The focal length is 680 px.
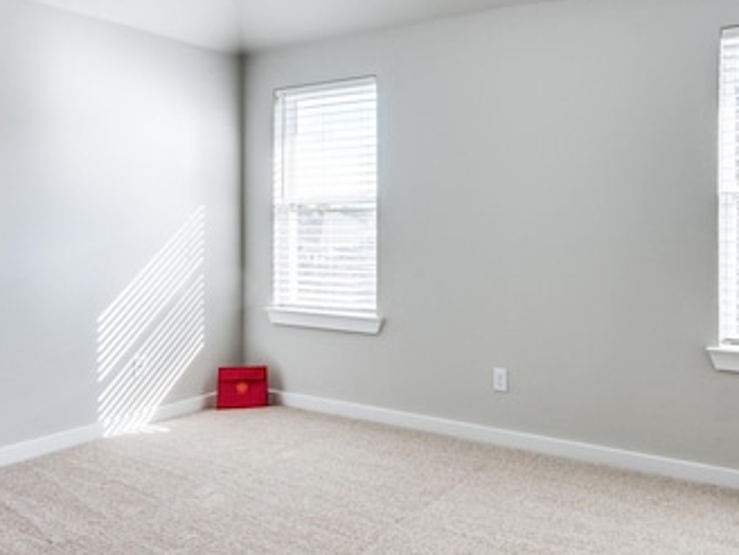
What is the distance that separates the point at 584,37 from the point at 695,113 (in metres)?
0.72

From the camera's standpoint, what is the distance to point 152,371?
4562mm

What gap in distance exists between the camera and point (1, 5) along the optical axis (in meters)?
3.74

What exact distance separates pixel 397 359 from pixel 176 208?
1.73 m

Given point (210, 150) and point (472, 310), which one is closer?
point (472, 310)

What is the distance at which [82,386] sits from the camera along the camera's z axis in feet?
13.8

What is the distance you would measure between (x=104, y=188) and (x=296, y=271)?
126 centimetres

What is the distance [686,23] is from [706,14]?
0.10 metres

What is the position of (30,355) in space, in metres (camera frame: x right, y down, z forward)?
(-1.75, 0.40, 3.99)

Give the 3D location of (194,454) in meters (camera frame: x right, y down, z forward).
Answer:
(-0.89, 0.94, 3.89)

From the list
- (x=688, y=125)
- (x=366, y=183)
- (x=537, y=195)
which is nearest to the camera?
(x=688, y=125)

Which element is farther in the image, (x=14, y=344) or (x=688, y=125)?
(x=14, y=344)

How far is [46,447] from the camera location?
13.3ft

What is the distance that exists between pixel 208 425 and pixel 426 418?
136cm

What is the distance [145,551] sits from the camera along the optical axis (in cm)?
277

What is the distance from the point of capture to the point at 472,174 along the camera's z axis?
3.82 meters

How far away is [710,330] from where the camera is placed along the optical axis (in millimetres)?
2992

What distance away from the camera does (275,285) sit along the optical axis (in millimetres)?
4921

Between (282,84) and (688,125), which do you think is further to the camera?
(282,84)

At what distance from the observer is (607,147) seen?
3281mm

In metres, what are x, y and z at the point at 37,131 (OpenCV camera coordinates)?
(-1.72, -0.78, 3.95)

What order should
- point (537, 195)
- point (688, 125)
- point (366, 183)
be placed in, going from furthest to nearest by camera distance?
point (366, 183) > point (537, 195) > point (688, 125)

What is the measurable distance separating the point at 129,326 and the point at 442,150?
2.17 m
